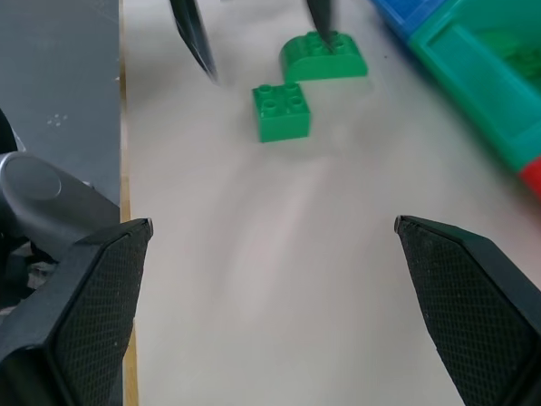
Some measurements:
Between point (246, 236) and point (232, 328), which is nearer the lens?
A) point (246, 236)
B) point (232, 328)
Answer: B
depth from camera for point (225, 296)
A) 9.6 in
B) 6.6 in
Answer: B
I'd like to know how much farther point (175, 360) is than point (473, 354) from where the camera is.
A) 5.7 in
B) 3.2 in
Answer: B
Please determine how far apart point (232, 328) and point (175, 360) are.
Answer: 1.1 in
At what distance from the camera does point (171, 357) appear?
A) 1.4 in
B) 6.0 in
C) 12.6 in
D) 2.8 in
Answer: B
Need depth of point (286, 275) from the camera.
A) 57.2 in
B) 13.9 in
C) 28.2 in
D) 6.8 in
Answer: D
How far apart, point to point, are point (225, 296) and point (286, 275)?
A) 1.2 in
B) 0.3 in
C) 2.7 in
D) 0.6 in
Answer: A
